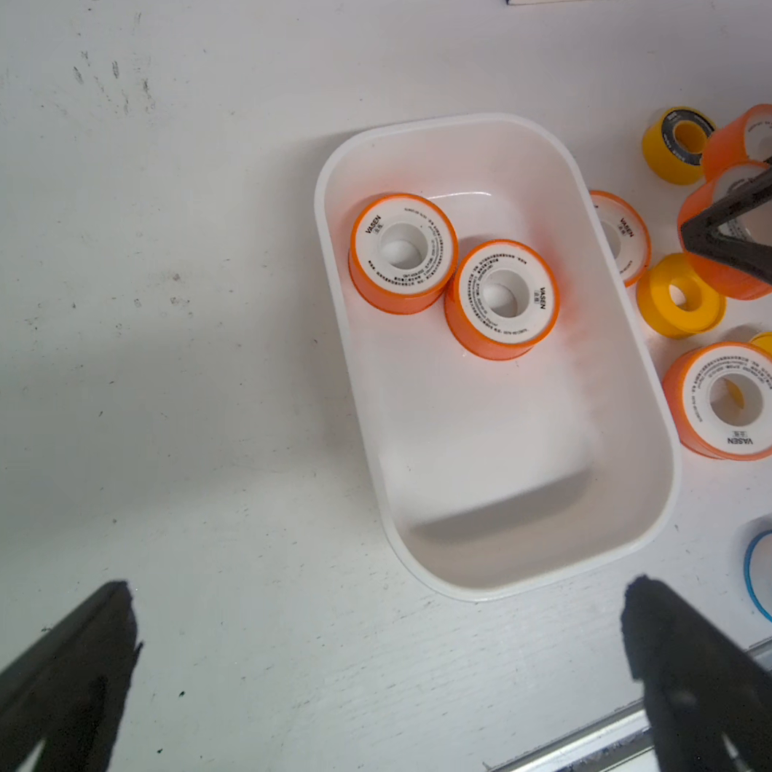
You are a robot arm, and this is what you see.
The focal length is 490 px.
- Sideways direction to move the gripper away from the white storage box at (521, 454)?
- left
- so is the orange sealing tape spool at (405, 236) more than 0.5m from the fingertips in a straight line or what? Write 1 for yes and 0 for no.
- 0
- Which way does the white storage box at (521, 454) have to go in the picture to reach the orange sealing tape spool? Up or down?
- up
